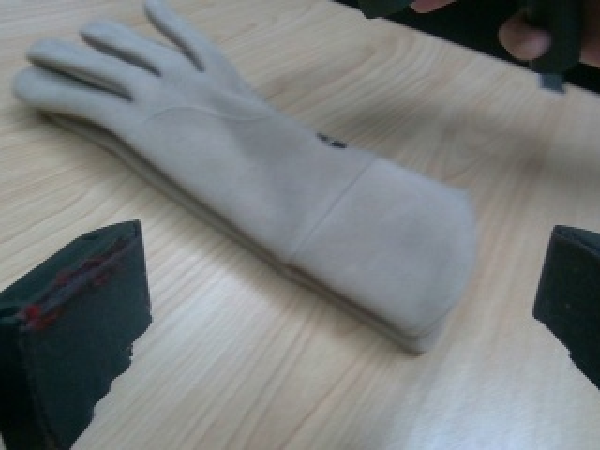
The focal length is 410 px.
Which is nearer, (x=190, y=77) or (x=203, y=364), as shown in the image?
(x=203, y=364)

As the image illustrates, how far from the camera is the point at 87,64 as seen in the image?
0.199m

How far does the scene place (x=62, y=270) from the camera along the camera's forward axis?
68 mm

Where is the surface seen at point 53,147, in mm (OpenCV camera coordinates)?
(-126, -40, 208)

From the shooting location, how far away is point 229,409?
127 millimetres

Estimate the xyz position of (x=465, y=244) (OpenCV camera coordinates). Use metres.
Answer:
(0.063, 0.008, 0.155)

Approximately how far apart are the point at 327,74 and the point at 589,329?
0.280m

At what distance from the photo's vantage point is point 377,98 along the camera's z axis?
0.298 meters

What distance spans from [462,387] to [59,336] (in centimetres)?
13.0

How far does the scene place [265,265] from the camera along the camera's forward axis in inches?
6.73

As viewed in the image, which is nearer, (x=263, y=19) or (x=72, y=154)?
(x=72, y=154)

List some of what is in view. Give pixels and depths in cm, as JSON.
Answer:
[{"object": "cuff", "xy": [394, 254], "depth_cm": 15.5}]

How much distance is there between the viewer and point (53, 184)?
0.616 ft

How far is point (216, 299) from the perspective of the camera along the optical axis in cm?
15.6

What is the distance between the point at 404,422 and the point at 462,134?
20.8 centimetres

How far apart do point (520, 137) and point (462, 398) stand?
21.3 centimetres

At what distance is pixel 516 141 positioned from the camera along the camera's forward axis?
28.0 centimetres

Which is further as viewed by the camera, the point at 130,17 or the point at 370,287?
the point at 130,17
